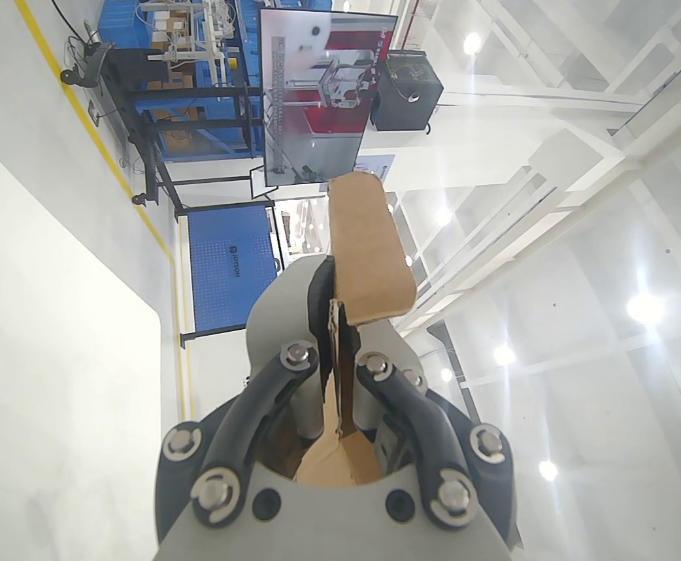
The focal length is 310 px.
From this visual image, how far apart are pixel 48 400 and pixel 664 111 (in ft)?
15.631

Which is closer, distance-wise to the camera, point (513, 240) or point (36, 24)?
point (36, 24)

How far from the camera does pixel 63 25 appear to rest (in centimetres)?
148.3

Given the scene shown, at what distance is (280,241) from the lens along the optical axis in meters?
3.787

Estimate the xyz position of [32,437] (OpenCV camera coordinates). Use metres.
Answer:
(-0.314, 0.160, 0.289)

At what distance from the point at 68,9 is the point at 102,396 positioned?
2.285 metres

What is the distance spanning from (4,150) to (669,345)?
5.192 m

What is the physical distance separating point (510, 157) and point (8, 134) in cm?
441.5

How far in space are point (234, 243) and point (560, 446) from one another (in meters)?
5.036

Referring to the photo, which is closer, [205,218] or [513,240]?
[205,218]

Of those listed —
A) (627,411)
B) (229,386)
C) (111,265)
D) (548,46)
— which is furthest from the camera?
(548,46)

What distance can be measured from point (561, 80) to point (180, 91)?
14.368ft

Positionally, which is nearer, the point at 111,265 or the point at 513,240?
the point at 111,265

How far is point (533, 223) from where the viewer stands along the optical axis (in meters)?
4.122

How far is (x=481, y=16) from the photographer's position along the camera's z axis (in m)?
3.965

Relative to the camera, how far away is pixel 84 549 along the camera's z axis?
335 mm

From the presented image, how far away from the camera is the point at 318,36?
1859 millimetres

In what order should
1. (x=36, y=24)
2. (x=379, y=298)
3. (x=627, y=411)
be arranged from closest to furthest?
1. (x=379, y=298)
2. (x=36, y=24)
3. (x=627, y=411)

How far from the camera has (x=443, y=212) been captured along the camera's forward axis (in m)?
5.342

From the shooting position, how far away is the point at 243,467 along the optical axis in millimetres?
63

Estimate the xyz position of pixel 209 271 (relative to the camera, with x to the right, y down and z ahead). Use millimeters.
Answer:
(-1438, -100, 3403)

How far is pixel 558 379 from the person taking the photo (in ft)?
13.576

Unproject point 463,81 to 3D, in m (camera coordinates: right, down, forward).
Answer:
(1.376, -2.236, 3.455)
